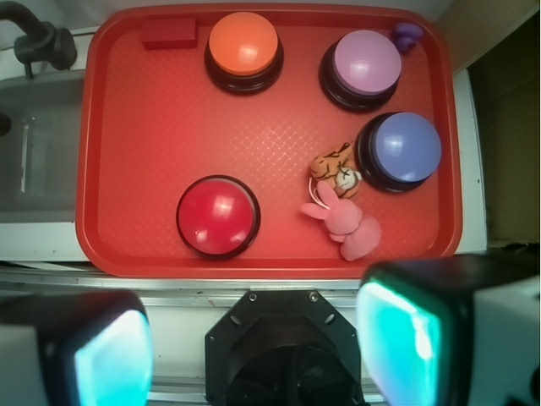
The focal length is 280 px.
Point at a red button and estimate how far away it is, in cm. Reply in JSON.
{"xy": [217, 216], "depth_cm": 26.1}
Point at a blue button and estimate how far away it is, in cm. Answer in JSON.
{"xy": [404, 148], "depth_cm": 26.8}
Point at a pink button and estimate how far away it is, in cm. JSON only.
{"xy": [365, 63], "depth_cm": 27.3}
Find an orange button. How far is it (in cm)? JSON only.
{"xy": [243, 45], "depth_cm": 27.5}
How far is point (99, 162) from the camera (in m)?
0.297
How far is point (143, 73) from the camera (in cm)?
30.5
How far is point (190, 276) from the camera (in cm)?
27.9
